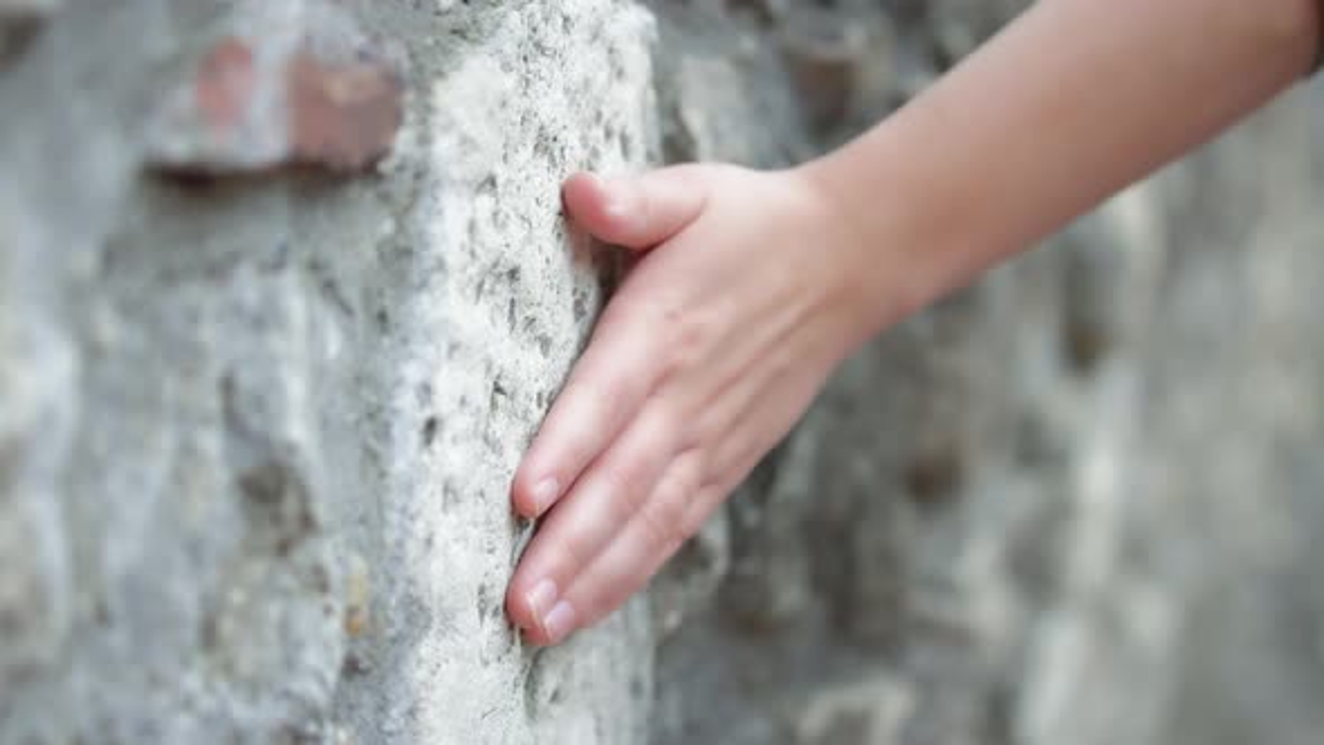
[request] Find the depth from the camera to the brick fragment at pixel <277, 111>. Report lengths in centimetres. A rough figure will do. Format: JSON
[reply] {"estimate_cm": 75}
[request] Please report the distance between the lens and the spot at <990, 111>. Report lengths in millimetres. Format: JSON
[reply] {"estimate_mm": 1019}
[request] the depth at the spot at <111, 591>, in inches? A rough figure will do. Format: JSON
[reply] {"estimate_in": 29}
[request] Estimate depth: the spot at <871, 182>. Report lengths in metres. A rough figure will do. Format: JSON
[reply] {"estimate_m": 1.03}
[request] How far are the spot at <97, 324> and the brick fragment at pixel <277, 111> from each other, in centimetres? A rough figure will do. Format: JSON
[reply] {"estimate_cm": 9}
